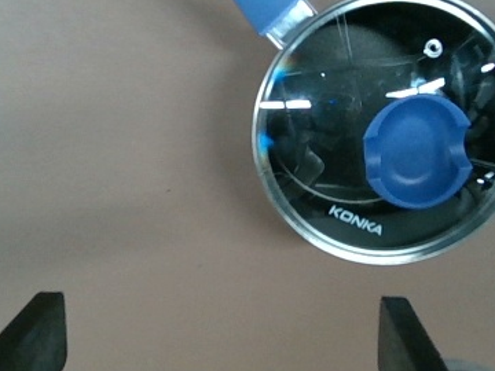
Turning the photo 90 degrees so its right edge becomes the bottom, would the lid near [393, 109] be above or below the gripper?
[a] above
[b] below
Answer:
[b]
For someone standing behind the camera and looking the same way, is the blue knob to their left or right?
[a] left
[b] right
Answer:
[b]
